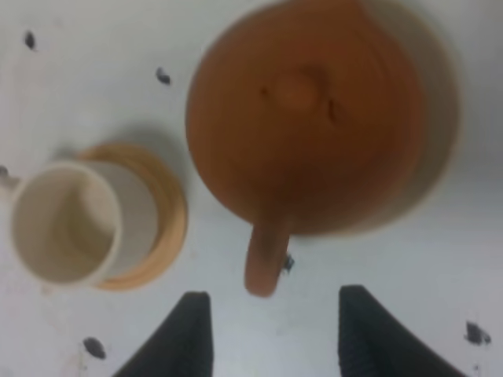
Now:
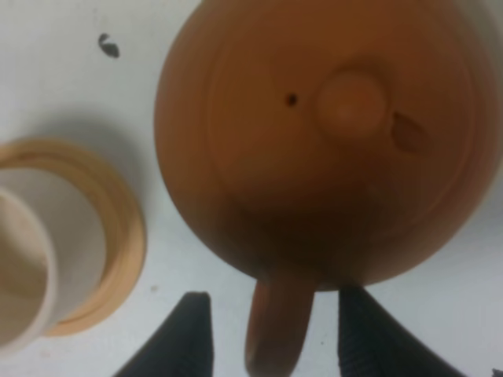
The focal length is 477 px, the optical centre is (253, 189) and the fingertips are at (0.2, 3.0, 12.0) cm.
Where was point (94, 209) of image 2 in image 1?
[150, 193]
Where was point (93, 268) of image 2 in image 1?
[147, 233]
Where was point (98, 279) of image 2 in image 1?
[152, 245]
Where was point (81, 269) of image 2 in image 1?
[139, 230]
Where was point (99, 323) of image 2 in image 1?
[151, 283]
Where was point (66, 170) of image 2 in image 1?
[132, 165]
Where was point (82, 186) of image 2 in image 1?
[143, 176]
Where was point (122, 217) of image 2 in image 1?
[170, 200]
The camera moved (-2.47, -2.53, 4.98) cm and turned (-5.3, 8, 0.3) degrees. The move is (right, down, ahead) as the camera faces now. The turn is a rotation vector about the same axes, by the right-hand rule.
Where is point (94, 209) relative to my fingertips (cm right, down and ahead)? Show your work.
In image 1: (150, 193)
Lens distortion: small
With the camera's turn undone = (150, 193) rotated by (5.3, -8, -0.3) degrees = (77, 149)
Disparity in y = 149 - 209 = -60 px
Pixels from centre = 149 - 189 = -40 px
Depth = (focal length * move down - pixels from centre * move ahead) / disparity = (477 * (-2.53) - (-40) * 4.98) / (-60) = (-1206.81 - (-199.2)) / (-60) = -1007.61 / (-60) = 16.8 cm
Right of the camera = (x - centre x) * depth / focal length = (94 - 253) * 16.8 / 477 = -5.6 cm
Down from the camera = (y - centre y) * depth / focal length = (209 - 189) * 16.8 / 477 = 0.7 cm
Offset = (right, down, depth) - fingertips = (-5.6, 0.7, 16.8) - (0.2, 3.0, 12.0) = (-5.8, -2.3, 4.8) cm
If I closed now, would that point be between the fingertips? no
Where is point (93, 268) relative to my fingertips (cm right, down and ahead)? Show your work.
In image 1: (147, 233)
Lens distortion: small
With the camera's turn undone = (147, 233) rotated by (5.3, -8, -0.3) degrees = (75, 190)
Disparity in y = 190 - 268 = -78 px
Pixels from centre = 190 - 189 = 1 px
Depth = (focal length * move down - pixels from centre * move ahead) / disparity = (477 * (-2.53) - 1 * 4.98) / (-78) = (-1206.81 - 4.98) / (-78) = -1211.79 / (-78) = 15.5 cm
Right of the camera = (x - centre x) * depth / focal length = (93 - 253) * 15.5 / 477 = -5.2 cm
Down from the camera = (y - centre y) * depth / focal length = (268 - 189) * 15.5 / 477 = 2.6 cm
Offset = (right, down, depth) - fingertips = (-5.2, 2.6, 15.5) - (0.2, 3.0, 12.0) = (-5.4, -0.4, 3.5) cm
If I closed now, would that point be between the fingertips? no
